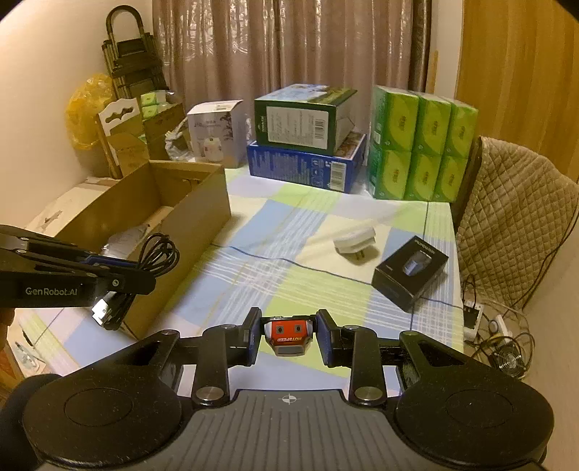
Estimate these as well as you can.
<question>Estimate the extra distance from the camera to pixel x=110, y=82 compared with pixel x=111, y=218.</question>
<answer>28.1in</answer>
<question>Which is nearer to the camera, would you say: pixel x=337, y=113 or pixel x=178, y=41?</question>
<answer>pixel x=337, y=113</answer>
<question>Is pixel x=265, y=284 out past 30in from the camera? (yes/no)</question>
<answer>no</answer>
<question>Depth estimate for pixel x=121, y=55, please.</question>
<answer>49.2in</answer>
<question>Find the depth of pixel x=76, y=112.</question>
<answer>42.5in</answer>
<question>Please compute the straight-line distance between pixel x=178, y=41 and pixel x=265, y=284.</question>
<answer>78.7in</answer>
